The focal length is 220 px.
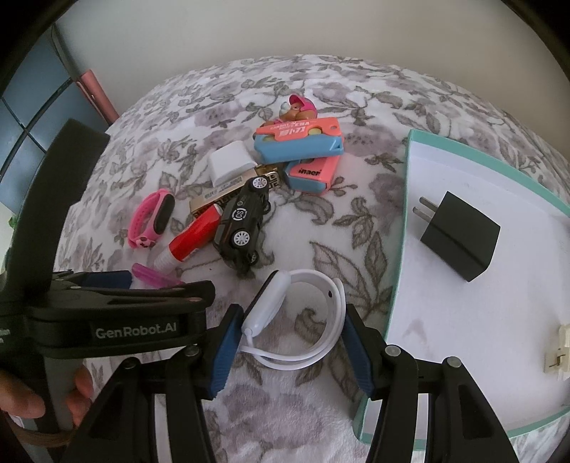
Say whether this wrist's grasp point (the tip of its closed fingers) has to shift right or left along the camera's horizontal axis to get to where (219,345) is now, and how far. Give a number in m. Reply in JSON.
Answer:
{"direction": "left", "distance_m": 0.030}

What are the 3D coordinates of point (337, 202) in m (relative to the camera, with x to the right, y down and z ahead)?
(0.038, -0.039, 0.168)

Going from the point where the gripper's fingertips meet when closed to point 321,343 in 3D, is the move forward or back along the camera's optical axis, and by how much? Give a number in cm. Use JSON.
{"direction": "back", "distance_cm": 2.4}

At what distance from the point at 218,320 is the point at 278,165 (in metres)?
0.130

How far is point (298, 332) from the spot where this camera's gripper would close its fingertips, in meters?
0.017

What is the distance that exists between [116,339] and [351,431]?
13.8 cm

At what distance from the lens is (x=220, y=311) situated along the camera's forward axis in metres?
0.149

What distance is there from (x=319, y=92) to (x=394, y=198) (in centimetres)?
18.9

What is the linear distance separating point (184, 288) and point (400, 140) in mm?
230

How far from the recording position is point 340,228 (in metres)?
0.159

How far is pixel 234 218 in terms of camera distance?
141 millimetres

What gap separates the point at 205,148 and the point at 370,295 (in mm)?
239

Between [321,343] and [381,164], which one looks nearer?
[321,343]

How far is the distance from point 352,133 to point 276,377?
0.229 meters

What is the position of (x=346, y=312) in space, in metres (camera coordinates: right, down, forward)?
(0.030, 0.032, 0.108)

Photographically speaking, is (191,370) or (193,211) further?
(193,211)

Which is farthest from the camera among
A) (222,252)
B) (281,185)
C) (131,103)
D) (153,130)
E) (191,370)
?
(131,103)

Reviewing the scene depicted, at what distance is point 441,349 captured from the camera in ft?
0.351

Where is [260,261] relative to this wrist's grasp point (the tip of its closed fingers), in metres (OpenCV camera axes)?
(-0.021, -0.029, 0.030)

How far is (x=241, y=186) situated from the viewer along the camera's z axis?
0.550 feet

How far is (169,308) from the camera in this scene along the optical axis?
0.081 metres

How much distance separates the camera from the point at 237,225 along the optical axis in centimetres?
13.7

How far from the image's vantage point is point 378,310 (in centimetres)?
13.0

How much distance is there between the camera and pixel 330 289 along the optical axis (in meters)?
0.118

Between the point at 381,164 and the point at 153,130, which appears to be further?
the point at 153,130

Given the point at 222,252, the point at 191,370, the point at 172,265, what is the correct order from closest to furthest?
1. the point at 191,370
2. the point at 222,252
3. the point at 172,265

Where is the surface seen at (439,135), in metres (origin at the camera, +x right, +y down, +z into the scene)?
(0.171, -0.132, 0.180)
